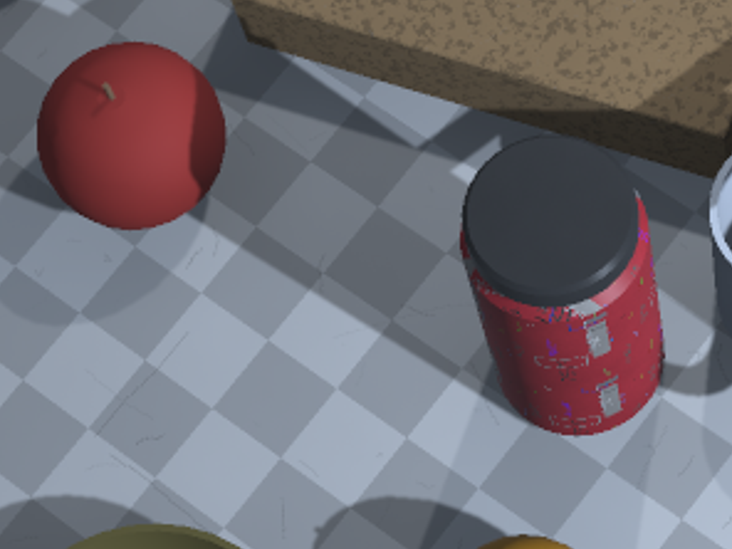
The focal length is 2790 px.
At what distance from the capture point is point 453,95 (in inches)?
45.13

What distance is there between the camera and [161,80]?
1103 mm

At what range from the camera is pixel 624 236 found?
96.2cm

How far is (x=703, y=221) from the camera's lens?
111.7cm

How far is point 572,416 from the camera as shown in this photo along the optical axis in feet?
3.489

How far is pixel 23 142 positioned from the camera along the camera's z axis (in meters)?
1.177

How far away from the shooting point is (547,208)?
38.21 inches

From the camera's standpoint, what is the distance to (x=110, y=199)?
110.4 cm
